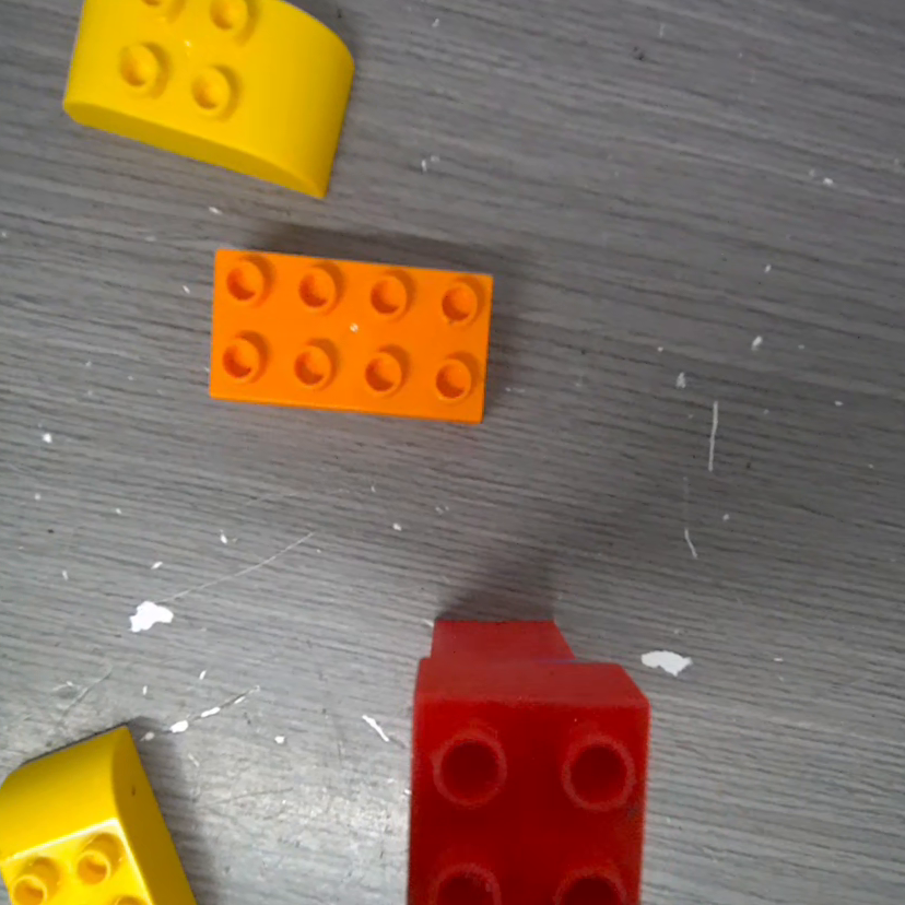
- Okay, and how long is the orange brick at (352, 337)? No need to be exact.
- 6 cm.
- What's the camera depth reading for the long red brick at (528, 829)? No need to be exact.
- 9 cm.
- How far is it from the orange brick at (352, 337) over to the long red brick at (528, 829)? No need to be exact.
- 11 cm.
